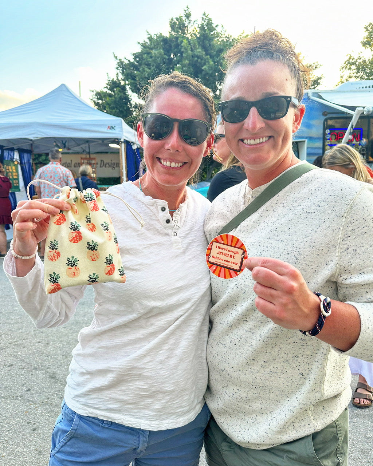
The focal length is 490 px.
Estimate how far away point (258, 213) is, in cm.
87.6
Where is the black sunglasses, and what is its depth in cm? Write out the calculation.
Pixel: (261, 106)
Edge pixels: (220, 111), (298, 103)
Span in pixels = sqrt((298 - 220)^2 + (111 - 103)^2) = 78 px
Real span ≈ 13.9 cm
Distance from the camera = focal length * real span / span in pixels = 490 * 13.9 / 78 = 87.3 cm
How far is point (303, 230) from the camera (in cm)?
80.7
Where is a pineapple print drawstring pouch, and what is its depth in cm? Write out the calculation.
Pixel: (82, 242)
Edge pixels: (77, 284), (88, 188)
Span in pixels = sqrt((88 - 77)^2 + (284 - 188)^2) = 97 px
Real span ≈ 16.6 cm
Distance from the camera = focal length * real span / span in pixels = 490 * 16.6 / 97 = 83.9 cm
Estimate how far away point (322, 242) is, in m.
0.789
